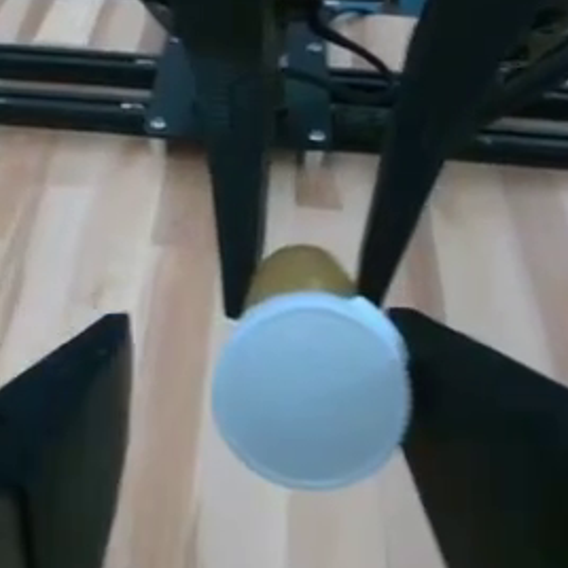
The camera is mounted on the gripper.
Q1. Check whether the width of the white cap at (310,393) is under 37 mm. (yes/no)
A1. Yes

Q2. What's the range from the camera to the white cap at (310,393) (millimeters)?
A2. 90 mm

